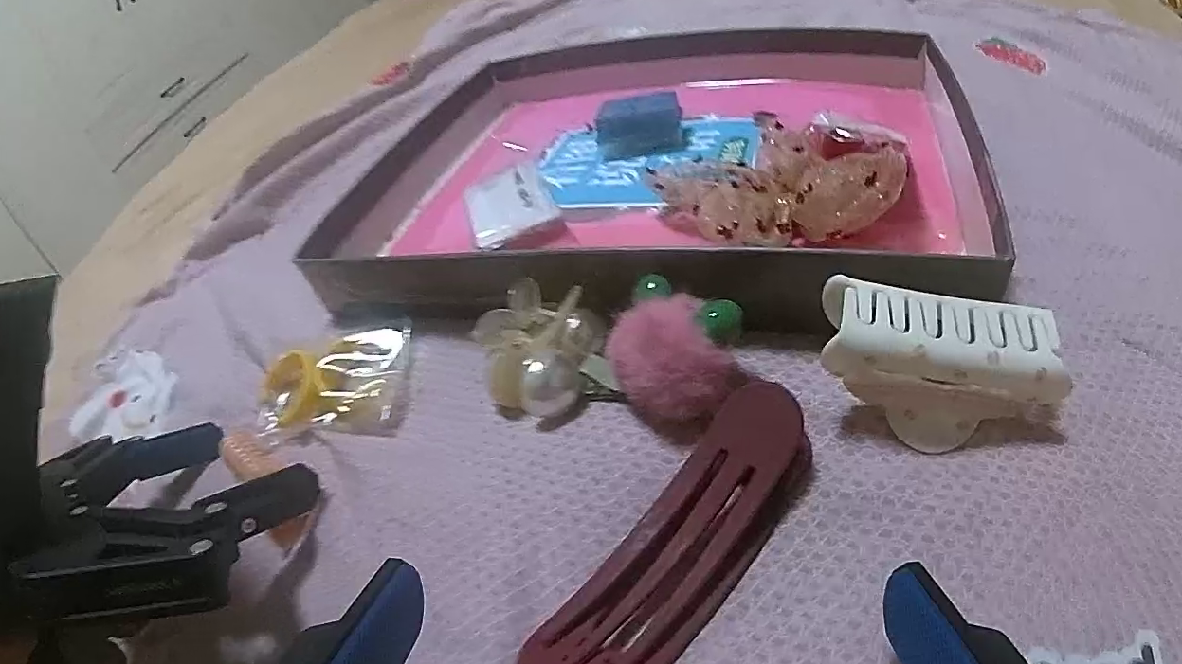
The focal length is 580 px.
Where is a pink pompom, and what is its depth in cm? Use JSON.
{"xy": [676, 373], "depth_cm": 16.6}
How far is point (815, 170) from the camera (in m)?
0.203
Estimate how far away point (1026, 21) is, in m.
0.355
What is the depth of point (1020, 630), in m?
0.121
